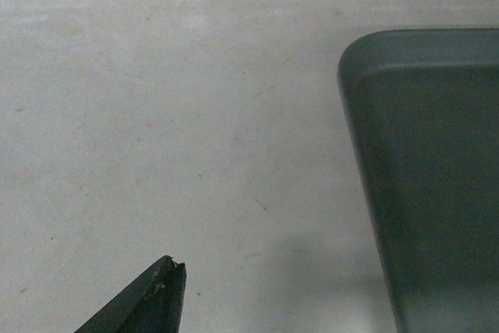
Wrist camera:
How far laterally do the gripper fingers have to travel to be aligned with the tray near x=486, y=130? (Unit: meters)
0.076 m right to line up with the tray near x=486, y=130.
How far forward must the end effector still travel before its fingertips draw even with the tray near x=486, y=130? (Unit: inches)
3.9 in more.
